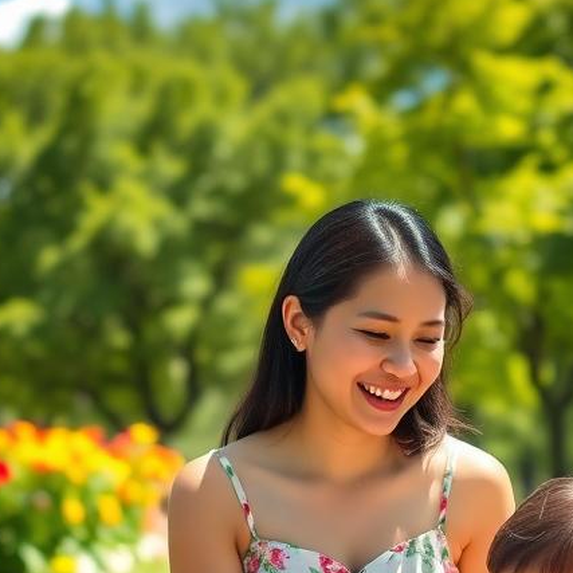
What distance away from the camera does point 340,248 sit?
3.46 meters

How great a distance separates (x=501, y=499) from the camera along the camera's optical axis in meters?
3.78

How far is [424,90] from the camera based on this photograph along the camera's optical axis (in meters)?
25.6

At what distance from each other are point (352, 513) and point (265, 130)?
91.5ft

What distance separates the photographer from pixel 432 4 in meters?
23.9

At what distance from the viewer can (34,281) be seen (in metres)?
29.6

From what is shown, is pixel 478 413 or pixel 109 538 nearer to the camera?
pixel 109 538

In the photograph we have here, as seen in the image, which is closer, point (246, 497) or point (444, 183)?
point (246, 497)

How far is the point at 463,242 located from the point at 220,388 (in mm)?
10877

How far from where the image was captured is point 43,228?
30.2m

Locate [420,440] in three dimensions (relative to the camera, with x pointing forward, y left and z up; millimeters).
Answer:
(3767, -325, -373)

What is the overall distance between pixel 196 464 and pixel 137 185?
86.3ft

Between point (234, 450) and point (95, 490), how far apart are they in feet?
33.9

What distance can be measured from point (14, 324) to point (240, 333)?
4.31 meters

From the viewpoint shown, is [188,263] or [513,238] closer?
[513,238]

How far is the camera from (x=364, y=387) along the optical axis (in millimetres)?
3459

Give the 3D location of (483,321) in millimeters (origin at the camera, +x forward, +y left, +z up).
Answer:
(24908, -3151, -551)

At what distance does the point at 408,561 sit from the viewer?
11.8ft

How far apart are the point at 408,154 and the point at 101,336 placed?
874 centimetres

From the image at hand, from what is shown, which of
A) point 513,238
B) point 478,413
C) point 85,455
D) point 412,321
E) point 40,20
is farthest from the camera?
point 40,20

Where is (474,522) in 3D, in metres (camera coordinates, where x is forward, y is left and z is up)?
(3.71, -0.45, -0.57)

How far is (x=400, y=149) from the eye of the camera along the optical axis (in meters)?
23.7

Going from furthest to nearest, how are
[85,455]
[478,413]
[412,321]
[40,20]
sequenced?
[40,20]
[478,413]
[85,455]
[412,321]
